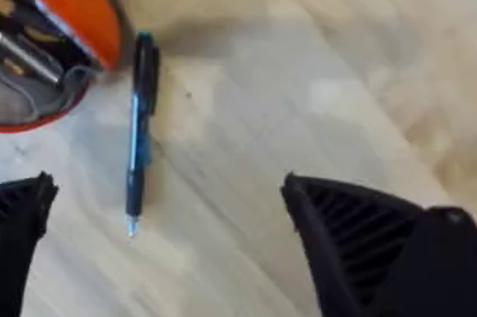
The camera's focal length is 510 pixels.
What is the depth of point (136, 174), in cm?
36.2
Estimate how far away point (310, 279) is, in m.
0.383
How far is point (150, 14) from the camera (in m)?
0.347
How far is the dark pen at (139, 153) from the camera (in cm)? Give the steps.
True span ≈ 14.7 cm
Edges: (133, 236), (149, 33)
Span in pixels = √((149 - 133)² + (236 - 33)²) = 204 px
Depth = focal length × true span / span in pixels = 510 × 14.7 / 204 = 36.8 cm
